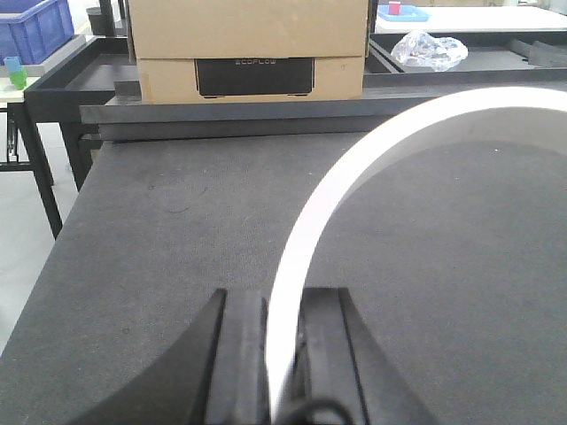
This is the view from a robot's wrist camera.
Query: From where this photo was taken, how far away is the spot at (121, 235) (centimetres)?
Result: 68.0 centimetres
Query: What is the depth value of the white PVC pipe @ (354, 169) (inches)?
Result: 4.9 inches
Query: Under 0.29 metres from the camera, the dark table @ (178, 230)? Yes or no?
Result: No
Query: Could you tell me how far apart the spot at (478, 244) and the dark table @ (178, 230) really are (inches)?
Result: 17.8 inches
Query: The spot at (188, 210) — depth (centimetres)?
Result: 74.3 centimetres
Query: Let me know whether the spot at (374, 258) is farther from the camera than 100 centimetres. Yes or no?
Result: No
